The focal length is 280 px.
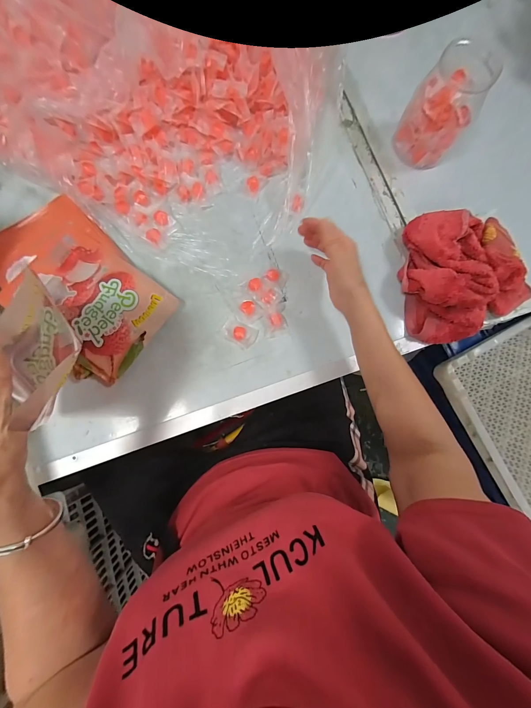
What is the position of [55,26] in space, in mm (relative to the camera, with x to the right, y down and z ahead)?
(-317, -494, 427)

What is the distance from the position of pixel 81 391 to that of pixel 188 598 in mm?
317

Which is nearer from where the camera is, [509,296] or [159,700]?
[159,700]

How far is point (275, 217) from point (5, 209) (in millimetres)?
437

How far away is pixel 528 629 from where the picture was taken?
14.4cm

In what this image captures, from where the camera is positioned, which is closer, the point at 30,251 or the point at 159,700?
the point at 159,700

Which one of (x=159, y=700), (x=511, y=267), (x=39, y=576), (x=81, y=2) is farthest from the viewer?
(x=81, y=2)

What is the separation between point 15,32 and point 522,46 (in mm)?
880

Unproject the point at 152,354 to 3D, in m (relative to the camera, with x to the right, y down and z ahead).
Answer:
(-0.167, 0.001, 0.420)

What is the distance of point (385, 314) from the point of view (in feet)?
1.521

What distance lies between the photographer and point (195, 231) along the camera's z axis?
46.6 centimetres

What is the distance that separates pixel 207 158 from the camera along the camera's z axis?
47.5 cm

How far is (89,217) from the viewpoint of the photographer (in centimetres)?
44.2

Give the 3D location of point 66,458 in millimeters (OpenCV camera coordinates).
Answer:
(-280, 146, 398)

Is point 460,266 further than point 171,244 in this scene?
No

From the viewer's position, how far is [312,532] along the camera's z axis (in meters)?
0.228

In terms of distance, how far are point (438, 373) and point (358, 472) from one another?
323 millimetres

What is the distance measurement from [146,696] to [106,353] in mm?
353

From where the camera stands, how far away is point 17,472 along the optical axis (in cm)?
22.2

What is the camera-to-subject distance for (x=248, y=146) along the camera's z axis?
1.553ft

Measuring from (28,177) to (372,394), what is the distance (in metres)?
0.613

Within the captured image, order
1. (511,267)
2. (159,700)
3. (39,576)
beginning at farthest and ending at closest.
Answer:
(511,267)
(39,576)
(159,700)

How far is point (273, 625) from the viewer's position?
186 millimetres
